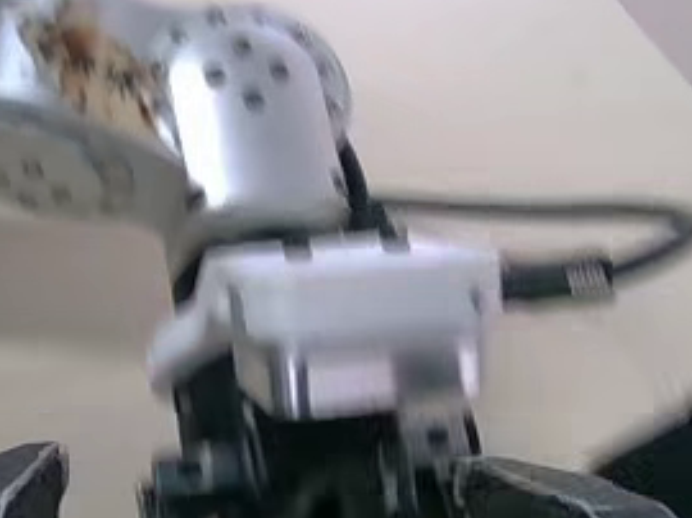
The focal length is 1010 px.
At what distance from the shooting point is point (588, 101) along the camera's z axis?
428mm

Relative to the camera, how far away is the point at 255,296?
17.1cm

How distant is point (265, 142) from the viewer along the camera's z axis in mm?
250

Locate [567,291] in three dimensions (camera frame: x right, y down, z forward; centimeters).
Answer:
(4.3, 0.7, 20.5)

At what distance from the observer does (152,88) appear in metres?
0.258

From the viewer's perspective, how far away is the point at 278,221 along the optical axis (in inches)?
9.61

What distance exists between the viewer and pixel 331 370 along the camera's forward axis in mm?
166

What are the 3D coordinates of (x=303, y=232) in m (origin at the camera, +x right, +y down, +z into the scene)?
(-0.011, -0.006, 0.246)

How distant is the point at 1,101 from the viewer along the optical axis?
24.7 centimetres

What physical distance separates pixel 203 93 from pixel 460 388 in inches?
4.61

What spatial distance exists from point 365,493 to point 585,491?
7.9 centimetres

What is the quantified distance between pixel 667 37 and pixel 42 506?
44.0cm

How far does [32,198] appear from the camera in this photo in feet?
0.886

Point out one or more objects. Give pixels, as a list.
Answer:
- small black wedge [672,467]
